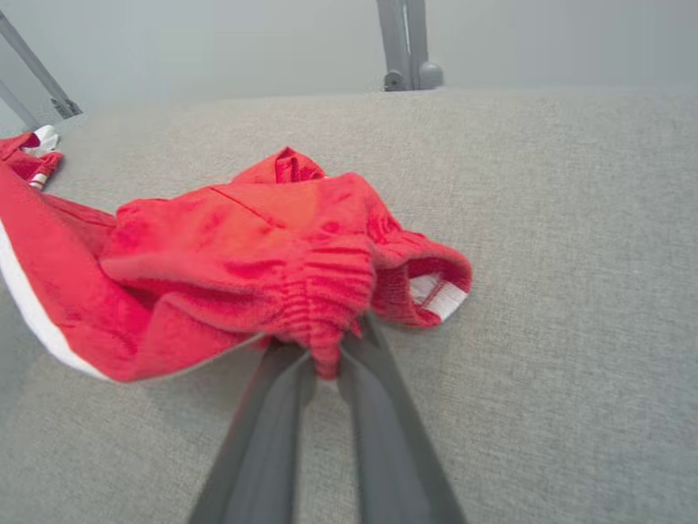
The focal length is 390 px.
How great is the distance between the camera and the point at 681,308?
0.206 metres

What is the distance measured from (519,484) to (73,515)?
9.60 inches

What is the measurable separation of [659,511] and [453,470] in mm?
81

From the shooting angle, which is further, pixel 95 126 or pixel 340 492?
pixel 95 126

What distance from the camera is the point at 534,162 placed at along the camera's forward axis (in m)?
0.282

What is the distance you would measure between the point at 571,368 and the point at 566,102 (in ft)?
0.737

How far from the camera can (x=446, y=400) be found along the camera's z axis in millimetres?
199

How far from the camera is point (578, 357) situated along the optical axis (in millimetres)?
200

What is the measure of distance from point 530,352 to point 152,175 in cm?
36.5

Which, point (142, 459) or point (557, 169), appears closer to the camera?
point (142, 459)

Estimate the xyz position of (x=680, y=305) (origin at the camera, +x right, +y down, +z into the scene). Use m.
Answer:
(0.169, 0.022, 0.207)

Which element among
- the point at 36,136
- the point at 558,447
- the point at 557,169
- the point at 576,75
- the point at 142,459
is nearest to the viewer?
the point at 558,447

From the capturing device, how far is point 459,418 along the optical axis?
19.3 cm

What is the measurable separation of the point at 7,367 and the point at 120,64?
0.770 meters

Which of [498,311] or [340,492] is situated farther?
[498,311]

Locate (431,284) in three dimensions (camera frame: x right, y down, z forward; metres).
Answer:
(0.045, 0.013, 0.220)

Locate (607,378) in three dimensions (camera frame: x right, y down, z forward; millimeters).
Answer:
(123, 55, 193)

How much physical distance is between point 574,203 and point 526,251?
5.1 cm

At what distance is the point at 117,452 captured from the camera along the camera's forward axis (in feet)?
0.721

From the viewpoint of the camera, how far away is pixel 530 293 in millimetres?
223

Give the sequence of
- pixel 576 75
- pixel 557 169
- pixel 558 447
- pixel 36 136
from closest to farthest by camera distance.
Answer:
pixel 558 447 → pixel 557 169 → pixel 36 136 → pixel 576 75

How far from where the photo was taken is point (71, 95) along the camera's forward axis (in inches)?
36.07

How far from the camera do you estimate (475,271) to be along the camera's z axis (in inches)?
9.34
